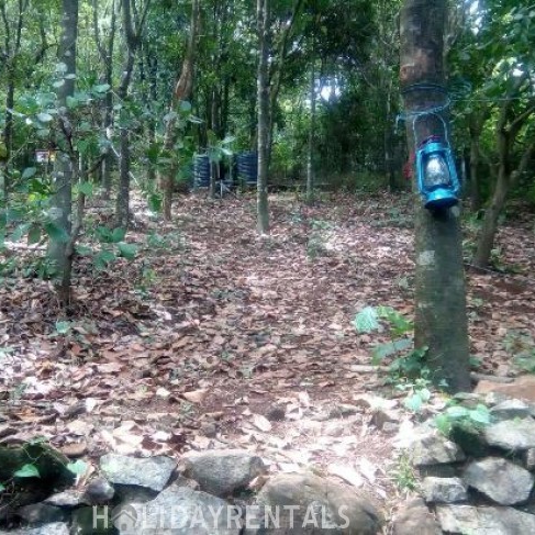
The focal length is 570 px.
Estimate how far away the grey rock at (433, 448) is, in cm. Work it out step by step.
Edges: (408, 452), (459, 447)
Actual size ≈ 25.3 cm
Size in the image = √((459 - 408)² + (452 - 447)²) = 51 px
Depth = focal length × actual size / size in the image = 570 × 25.3 / 51 = 282.8 cm
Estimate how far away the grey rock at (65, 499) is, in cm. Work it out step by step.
Edges: (45, 502), (83, 491)
Actual size ≈ 17.3 cm
Size in the image = √((83 - 45)² + (502 - 491)²) = 40 px
Depth = focal length × actual size / size in the image = 570 × 17.3 / 40 = 246.5 cm
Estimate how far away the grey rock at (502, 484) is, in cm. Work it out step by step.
Edges: (466, 466), (530, 495)
Actual size ≈ 34.0 cm
Size in the image = √((530 - 466)² + (495 - 466)²) = 70 px
Depth = focal length × actual size / size in the image = 570 × 34.0 / 70 = 276.9 cm
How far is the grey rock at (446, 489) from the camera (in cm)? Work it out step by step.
Edges: (420, 489), (467, 489)
Actual size ≈ 22.6 cm
Size in the image = 467 - 420 = 47 px
Depth = focal length × actual size / size in the image = 570 × 22.6 / 47 = 274.1 cm
